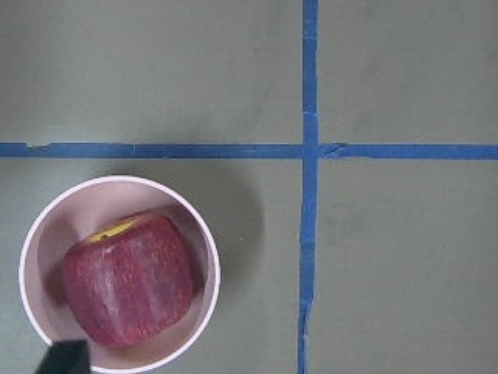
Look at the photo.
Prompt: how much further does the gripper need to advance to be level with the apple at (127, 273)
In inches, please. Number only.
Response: 10.5

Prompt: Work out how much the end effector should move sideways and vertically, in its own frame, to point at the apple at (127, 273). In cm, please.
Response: 9.0 to the left, 7.9 down

